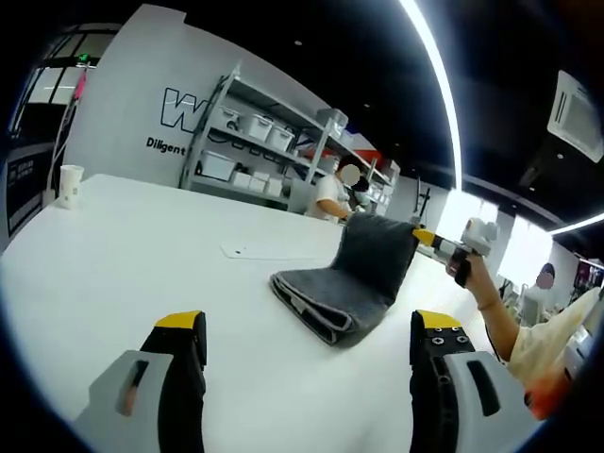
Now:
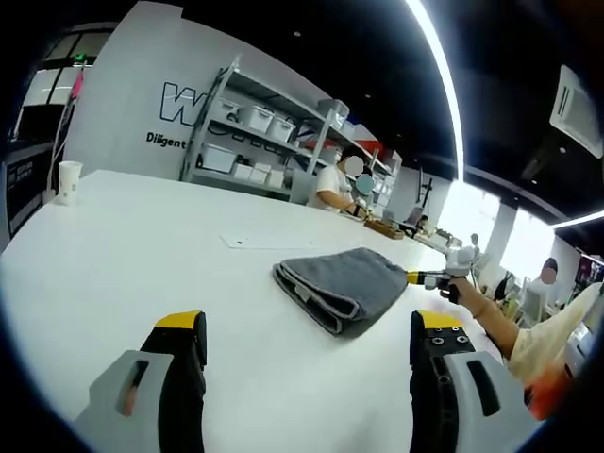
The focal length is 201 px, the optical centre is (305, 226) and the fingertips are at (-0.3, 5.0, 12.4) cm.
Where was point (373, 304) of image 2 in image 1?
[366, 316]
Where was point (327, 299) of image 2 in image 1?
[321, 311]
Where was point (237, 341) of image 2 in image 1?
[235, 347]
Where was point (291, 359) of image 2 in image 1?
[287, 367]
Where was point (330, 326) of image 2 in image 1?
[326, 336]
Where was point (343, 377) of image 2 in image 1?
[339, 385]
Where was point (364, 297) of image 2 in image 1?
[358, 310]
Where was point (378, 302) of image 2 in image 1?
[371, 315]
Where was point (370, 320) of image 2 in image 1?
[363, 332]
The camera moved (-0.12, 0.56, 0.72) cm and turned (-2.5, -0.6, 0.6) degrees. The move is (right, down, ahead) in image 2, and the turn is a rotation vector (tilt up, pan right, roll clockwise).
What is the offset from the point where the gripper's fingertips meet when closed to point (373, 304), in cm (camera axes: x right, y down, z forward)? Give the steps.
Match in image 1: (366, 316)
Lens distortion: small
Corrected for the turn = (366, 316) rotated by (2.5, 0.6, -0.6) degrees = (368, 305)
Disparity in x = 368 − 373 = -5 px, too small to triangulate
Depth by eye ≈ 26.7 cm
Right of the camera ≈ 9.9 cm
Down from the camera ≈ 11.5 cm
From the fingertips = (right, down, depth) − fingertips = (9.9, 11.5, 26.7) − (-0.3, 5.0, 12.4) = (10.2, 6.5, 14.3) cm
Between the fingers? no
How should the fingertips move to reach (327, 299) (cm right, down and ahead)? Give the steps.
Match in image 1: (321, 311)
Lens distortion: small
Corrected for the turn = (321, 311) rotated by (2.5, 0.6, -0.6) degrees = (324, 301)
Disparity in x = 324 − 327 = -3 px, too small to triangulate
Depth by eye ≈ 23.9 cm
Right of the camera ≈ 2.8 cm
Down from the camera ≈ 9.2 cm
From the fingertips = (right, down, depth) − fingertips = (2.8, 9.2, 23.9) − (-0.3, 5.0, 12.4) = (3.1, 4.2, 11.5) cm
Between the fingers? no
